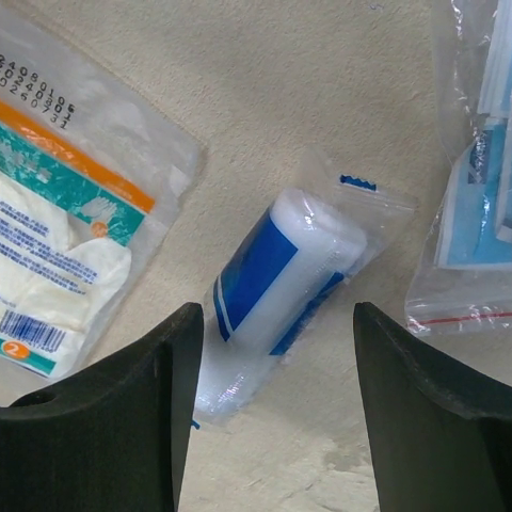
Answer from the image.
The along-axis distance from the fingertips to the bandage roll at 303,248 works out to 5mm.
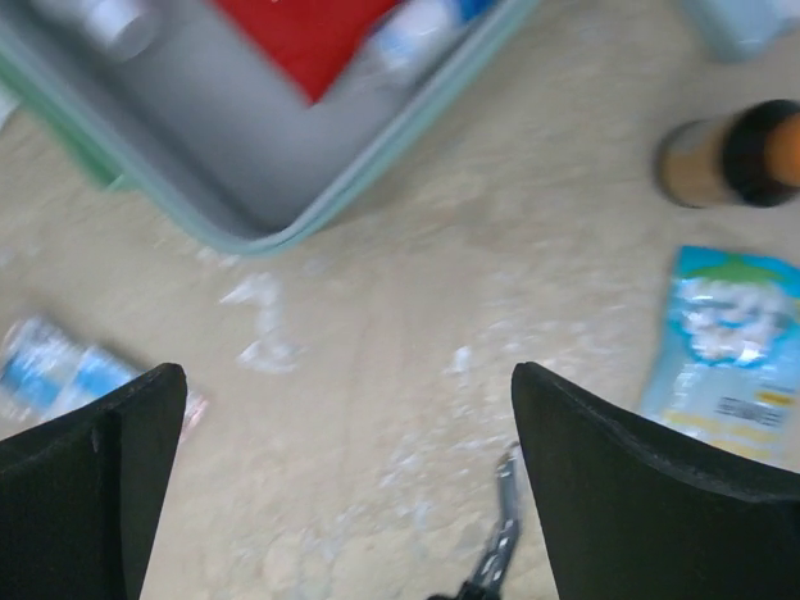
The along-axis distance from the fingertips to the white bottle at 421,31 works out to 179mm.
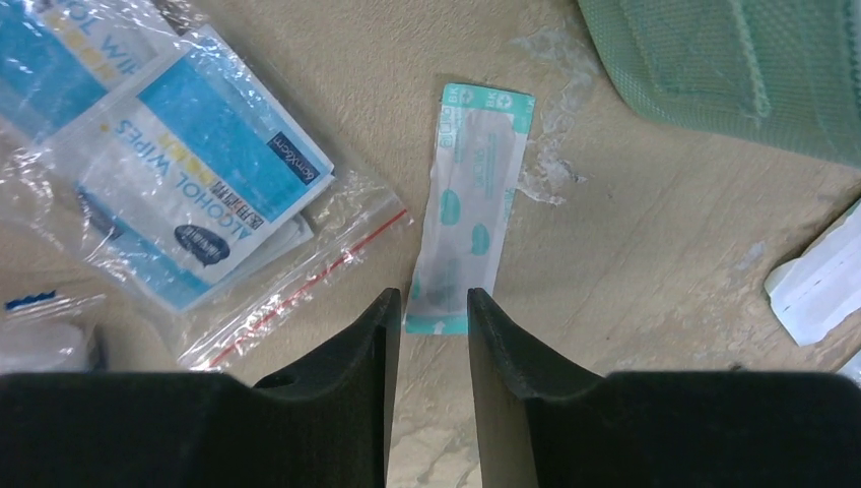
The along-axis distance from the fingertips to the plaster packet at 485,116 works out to 38mm.
